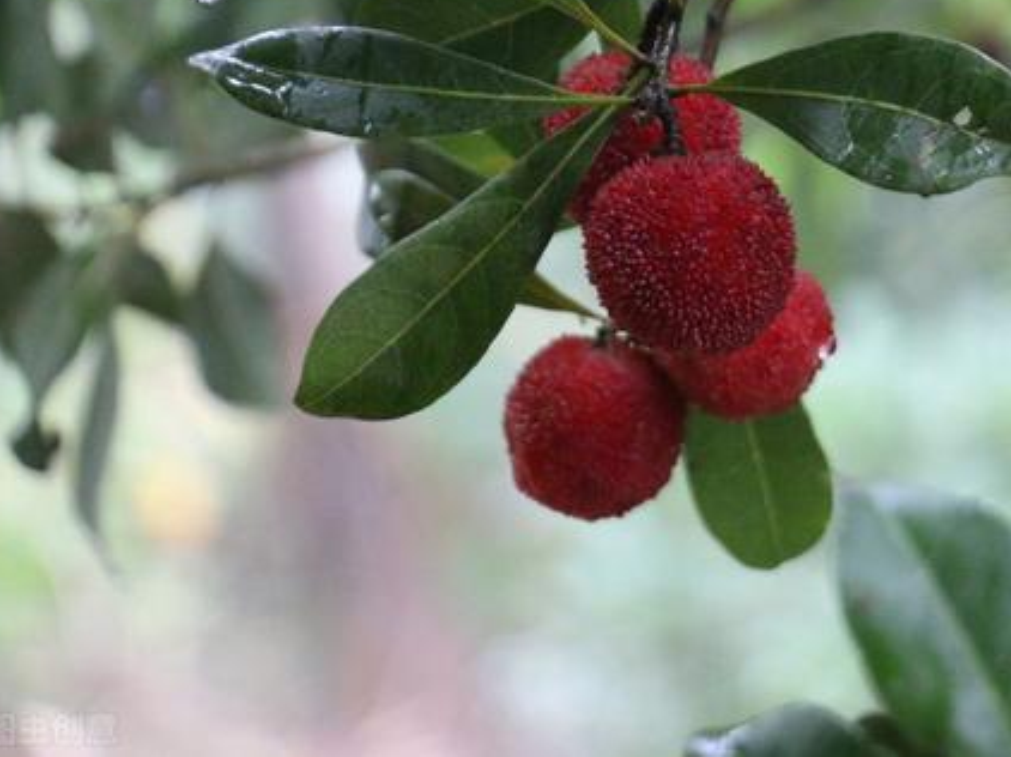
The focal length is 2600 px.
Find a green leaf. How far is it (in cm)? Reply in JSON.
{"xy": [379, 85], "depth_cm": 30.1}
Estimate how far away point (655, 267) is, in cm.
30.4
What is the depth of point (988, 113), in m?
0.295
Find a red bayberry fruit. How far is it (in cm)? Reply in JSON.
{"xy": [691, 252], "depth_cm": 30.2}
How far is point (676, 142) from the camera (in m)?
0.311
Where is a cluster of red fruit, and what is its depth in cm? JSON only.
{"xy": [664, 307], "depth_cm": 30.8}
